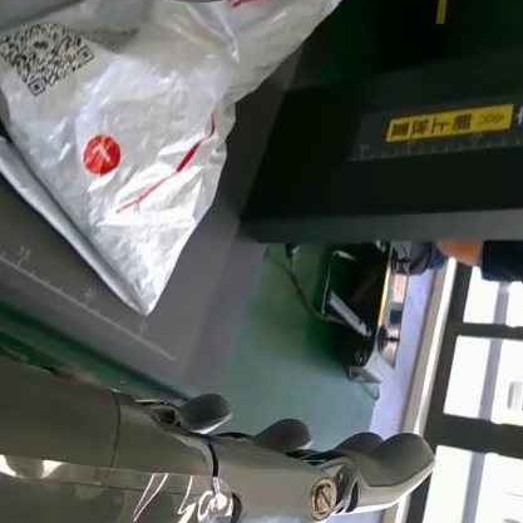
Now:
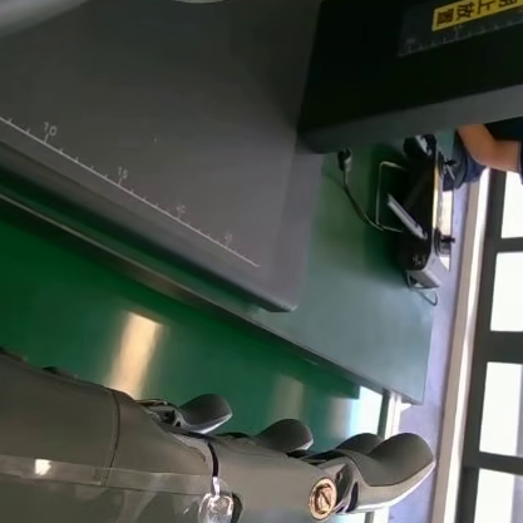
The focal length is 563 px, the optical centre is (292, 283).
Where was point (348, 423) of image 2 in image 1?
hidden
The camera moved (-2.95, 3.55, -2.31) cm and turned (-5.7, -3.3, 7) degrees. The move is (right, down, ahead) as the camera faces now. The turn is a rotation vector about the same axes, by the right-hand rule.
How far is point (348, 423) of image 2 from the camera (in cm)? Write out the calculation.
Same point in image 1: hidden, so can't triangulate
Estimated depth ≈ 68.1 cm
